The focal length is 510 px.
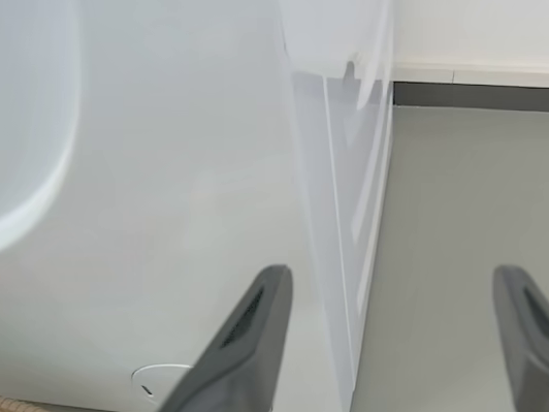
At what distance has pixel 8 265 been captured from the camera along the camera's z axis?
34.4 cm

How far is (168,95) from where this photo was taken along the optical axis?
0.223 metres

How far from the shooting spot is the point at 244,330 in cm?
9.3

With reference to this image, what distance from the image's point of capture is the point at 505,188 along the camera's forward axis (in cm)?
68.1

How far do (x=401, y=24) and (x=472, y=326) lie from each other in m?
0.493

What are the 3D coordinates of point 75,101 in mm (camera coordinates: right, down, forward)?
(-82, -44, 241)

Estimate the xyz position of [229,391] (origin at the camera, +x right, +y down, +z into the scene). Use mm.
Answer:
(-7, 29, 81)

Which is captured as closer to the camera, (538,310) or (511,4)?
(538,310)

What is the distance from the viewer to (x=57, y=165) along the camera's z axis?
0.275 meters

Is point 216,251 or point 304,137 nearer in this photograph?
point 304,137

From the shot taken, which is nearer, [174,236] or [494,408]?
[174,236]

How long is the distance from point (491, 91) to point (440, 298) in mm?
426

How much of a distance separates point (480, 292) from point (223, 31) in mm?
470

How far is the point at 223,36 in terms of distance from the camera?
0.199 meters

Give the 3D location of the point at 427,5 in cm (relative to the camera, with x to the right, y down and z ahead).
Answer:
(22.8, -30.2, 75.8)

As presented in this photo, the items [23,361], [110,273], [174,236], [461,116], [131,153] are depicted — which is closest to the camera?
[131,153]

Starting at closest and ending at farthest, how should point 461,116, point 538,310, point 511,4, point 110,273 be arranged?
point 538,310 < point 110,273 < point 511,4 < point 461,116

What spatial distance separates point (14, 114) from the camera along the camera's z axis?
0.926 feet

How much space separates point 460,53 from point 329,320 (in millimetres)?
618

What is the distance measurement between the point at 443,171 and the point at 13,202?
569 mm

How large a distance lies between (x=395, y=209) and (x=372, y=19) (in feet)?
0.973

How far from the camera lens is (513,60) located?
0.763 meters

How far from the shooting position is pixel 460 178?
28.17 inches
